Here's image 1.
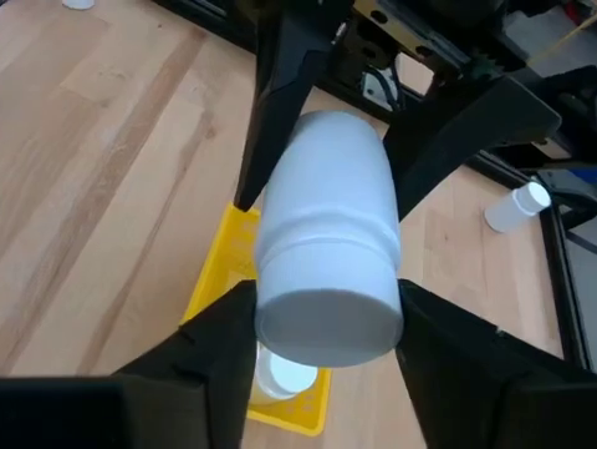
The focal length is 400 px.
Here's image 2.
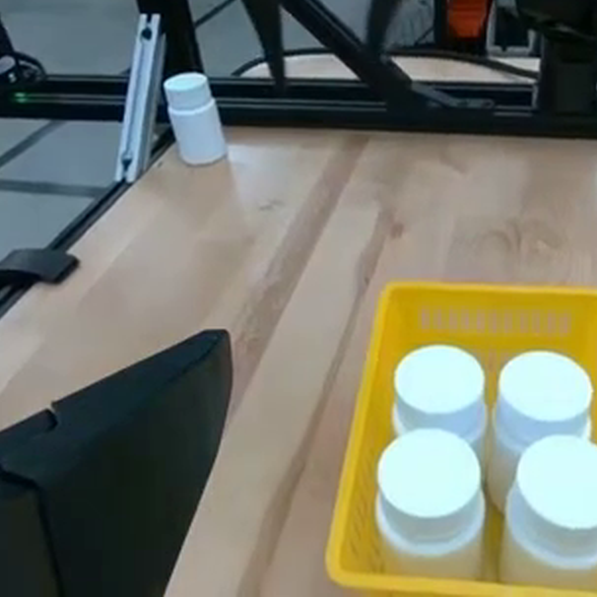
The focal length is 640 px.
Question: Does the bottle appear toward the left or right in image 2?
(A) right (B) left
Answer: A

